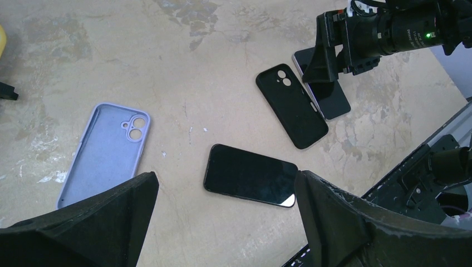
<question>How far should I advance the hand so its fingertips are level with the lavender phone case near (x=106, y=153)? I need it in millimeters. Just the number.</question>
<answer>113</answer>
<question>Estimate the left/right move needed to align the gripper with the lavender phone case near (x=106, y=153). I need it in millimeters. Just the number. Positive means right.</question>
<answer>-167</answer>
